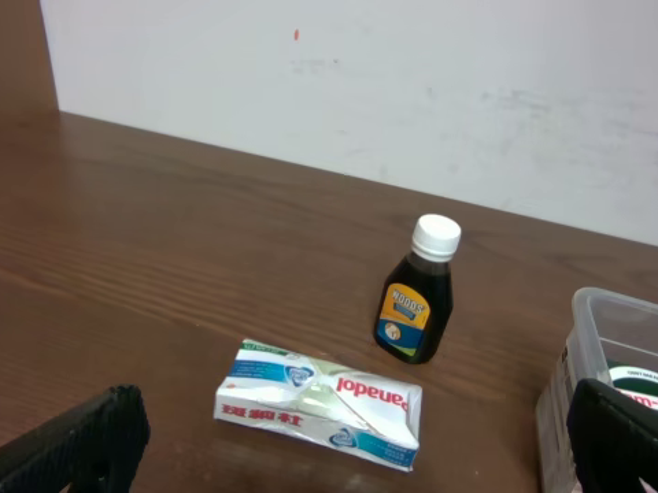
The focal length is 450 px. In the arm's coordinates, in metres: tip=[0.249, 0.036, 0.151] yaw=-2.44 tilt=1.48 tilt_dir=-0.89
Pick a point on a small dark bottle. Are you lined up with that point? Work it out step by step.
Small dark bottle: at (416, 308)
Where the gripper would land, going straight down: below the picture
Error right in the picture ≈ 0.070 m
Error up in the picture ≈ 0.183 m
Picture right, in the arm's axes = (cos(yaw), sin(yaw)) = (cos(-2.44), sin(-2.44)) = (-0.764, -0.645)
Picture up, in the arm's axes = (-sin(yaw), cos(yaw)) = (0.645, -0.764)
Move = error right * picture right + error up * picture up = 0.070 * (-0.764, -0.645) + 0.183 * (0.645, -0.764) = (0.065, -0.185) m
New position = tip + move = (0.249, 0.036) + (0.065, -0.185) = (0.314, -0.149) m
Length of the move = sqrt(0.065^2 + (-0.185)^2) = 0.196 m
Lined up (within 0.02 m)? 0.196 >= 0.02, so no
